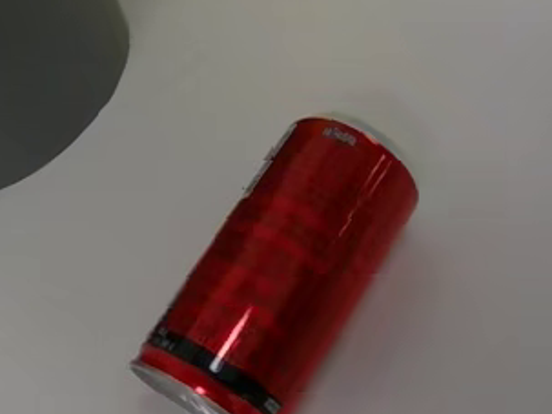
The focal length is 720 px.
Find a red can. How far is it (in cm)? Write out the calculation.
Location: (248, 332)
Opposite edges: (220, 232), (346, 315)
Size in the image = sqrt((346 - 220)**2 + (315 - 232)**2) = 151 px
Real size ~ 4.7 cm
Distance from the camera = focal length * real size / size in the image = 720 * 4.7 / 151 = 22.4 cm
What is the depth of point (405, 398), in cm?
22.7
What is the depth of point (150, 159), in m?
0.326
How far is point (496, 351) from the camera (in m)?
0.224
